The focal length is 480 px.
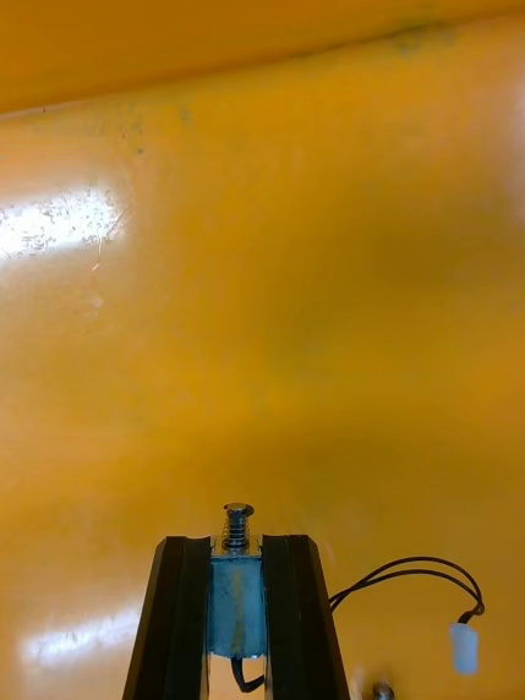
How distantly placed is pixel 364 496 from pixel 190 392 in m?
0.063

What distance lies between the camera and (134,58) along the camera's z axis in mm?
119

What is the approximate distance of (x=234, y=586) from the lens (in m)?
0.097

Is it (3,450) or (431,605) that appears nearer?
(3,450)

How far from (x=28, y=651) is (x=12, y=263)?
121 mm

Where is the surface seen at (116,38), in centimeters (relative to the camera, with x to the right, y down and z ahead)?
(-3.7, -8.0, 11.7)

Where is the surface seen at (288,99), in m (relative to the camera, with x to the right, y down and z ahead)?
(0.007, -0.068, 0.127)

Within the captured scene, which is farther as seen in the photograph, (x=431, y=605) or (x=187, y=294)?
(x=431, y=605)

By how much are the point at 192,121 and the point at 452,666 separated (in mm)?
192

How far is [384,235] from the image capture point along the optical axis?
0.137 m

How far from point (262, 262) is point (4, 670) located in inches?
5.92

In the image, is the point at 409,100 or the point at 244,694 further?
the point at 244,694

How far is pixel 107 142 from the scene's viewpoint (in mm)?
124

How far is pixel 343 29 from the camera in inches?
4.84

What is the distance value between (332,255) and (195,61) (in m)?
0.064

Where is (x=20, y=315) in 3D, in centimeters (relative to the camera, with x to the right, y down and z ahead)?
(-6.8, -1.0, 13.1)

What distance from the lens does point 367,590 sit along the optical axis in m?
0.159

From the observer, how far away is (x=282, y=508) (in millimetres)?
150

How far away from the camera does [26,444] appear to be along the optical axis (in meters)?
0.138

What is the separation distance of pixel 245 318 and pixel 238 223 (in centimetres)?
2.7

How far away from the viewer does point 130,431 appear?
14.1 cm
